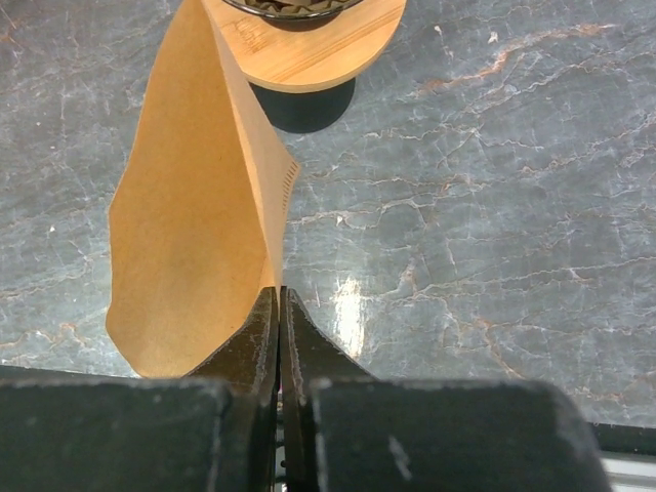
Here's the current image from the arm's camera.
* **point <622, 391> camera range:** 38.4cm
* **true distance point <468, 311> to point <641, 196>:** 17.2cm
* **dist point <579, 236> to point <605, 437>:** 16.9cm
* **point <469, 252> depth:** 38.4cm
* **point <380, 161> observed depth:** 38.4cm
